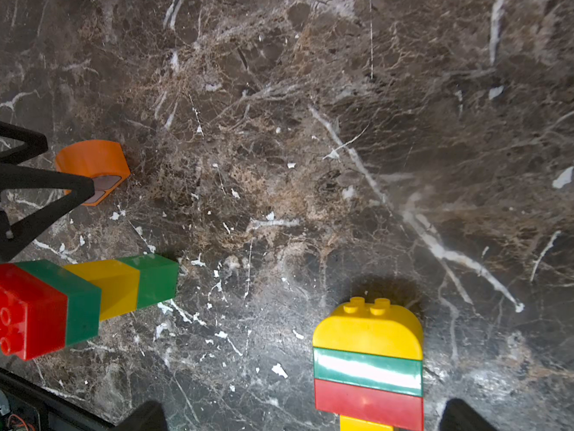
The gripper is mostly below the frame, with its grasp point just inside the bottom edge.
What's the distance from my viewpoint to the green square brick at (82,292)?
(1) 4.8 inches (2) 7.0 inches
2
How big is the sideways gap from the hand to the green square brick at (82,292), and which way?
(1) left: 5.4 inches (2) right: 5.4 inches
1
